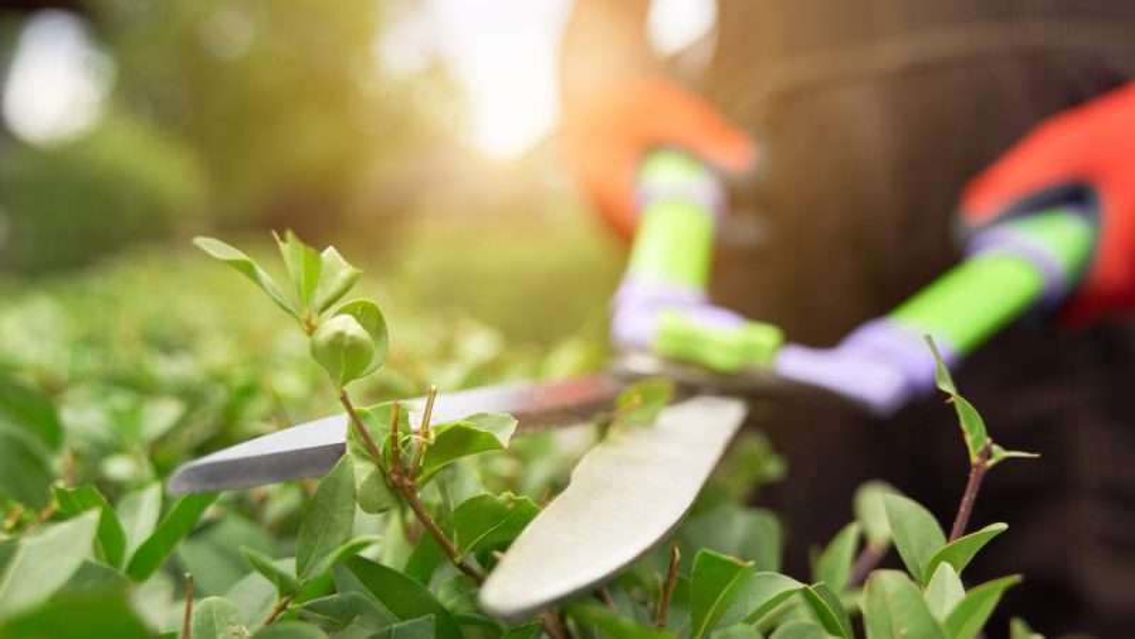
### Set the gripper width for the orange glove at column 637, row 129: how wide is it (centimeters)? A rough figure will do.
about 11 centimeters

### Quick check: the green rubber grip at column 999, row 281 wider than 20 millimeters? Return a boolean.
true

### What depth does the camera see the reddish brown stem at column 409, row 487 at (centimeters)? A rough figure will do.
about 39 centimeters

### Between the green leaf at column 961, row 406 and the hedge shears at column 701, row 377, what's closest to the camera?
the green leaf

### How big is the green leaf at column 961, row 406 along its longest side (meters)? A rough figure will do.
about 0.04 meters

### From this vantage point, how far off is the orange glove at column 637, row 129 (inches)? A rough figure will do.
about 32 inches

